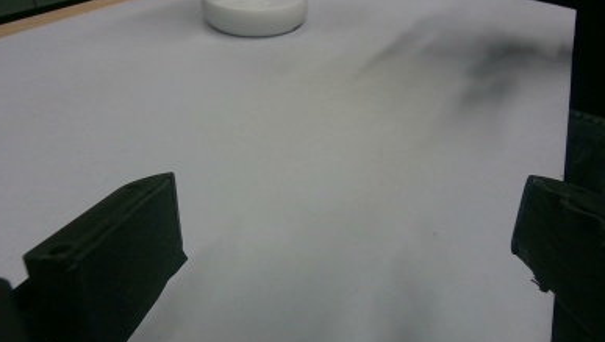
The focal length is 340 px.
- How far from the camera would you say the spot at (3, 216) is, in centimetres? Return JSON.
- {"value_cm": 19}
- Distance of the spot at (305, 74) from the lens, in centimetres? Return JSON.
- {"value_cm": 31}
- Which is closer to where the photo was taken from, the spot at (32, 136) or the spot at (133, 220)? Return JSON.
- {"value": "spot at (133, 220)"}
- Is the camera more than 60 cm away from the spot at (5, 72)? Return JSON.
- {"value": false}
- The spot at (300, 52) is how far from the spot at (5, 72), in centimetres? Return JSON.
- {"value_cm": 26}
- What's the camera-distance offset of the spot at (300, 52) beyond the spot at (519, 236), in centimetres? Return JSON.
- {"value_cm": 26}
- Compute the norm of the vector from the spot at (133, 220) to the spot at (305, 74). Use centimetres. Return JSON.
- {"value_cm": 26}
